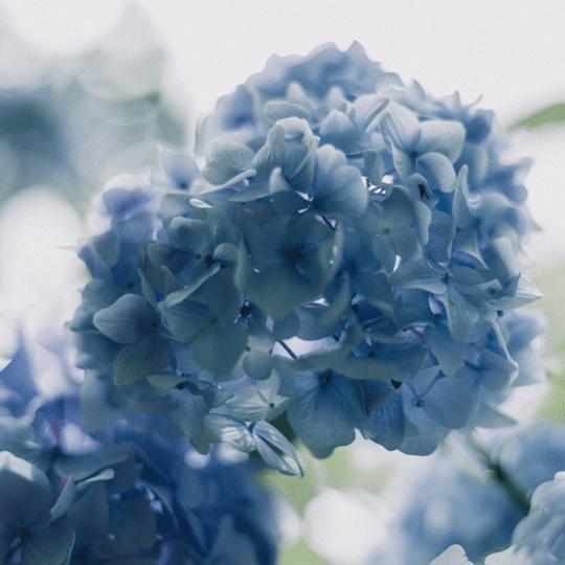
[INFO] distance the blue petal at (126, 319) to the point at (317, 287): 3 in.
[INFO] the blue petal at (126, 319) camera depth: 19 in.
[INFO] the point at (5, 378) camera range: 21 in.
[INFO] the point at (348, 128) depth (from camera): 19 in.
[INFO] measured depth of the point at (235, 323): 18 in.
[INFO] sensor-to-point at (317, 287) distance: 18 in.
